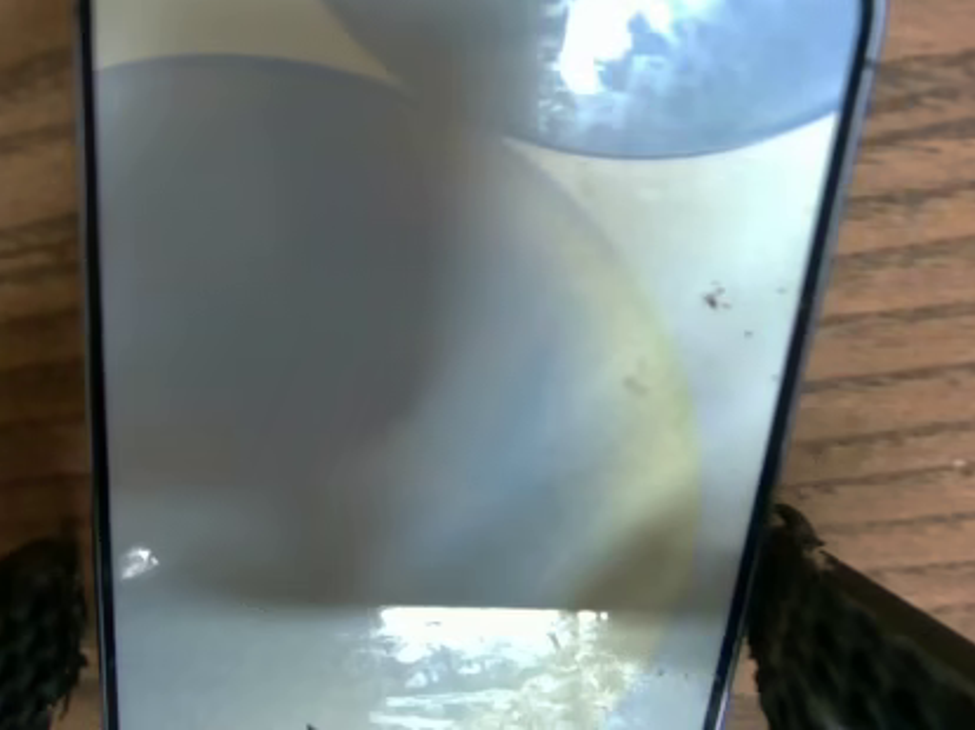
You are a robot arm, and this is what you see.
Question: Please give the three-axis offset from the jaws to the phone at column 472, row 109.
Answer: Should be 1.0 cm right, 5.6 cm up and 0.8 cm forward.

